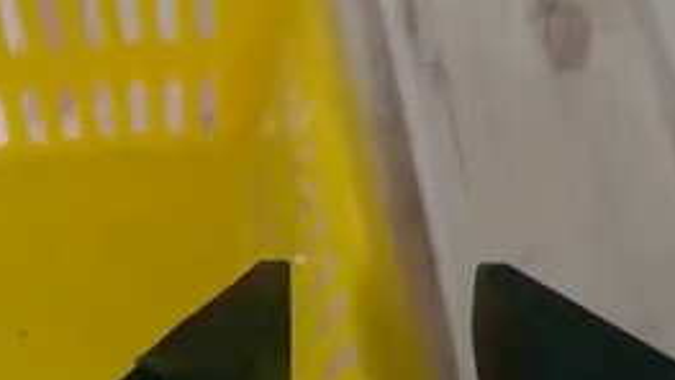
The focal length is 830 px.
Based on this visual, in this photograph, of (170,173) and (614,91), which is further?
(614,91)

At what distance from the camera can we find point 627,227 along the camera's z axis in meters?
0.29

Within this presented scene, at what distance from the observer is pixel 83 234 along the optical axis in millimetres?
202

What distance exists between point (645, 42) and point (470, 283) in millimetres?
108

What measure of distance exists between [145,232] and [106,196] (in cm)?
1.4

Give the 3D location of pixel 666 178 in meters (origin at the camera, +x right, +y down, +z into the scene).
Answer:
(0.114, -0.004, 0.290)

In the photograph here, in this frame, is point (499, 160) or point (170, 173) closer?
point (170, 173)

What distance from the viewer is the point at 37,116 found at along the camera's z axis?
199mm

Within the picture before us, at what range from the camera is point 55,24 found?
0.18 m

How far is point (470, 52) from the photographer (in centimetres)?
32.0

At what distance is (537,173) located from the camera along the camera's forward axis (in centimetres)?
30.3

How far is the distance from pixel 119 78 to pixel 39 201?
38 mm

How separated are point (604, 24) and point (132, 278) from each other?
0.661 ft

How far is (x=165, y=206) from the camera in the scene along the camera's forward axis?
0.21m

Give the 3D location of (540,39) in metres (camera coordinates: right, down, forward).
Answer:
(0.076, -0.057, 0.313)

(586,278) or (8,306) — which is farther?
(586,278)

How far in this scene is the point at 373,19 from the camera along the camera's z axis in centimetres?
33.6
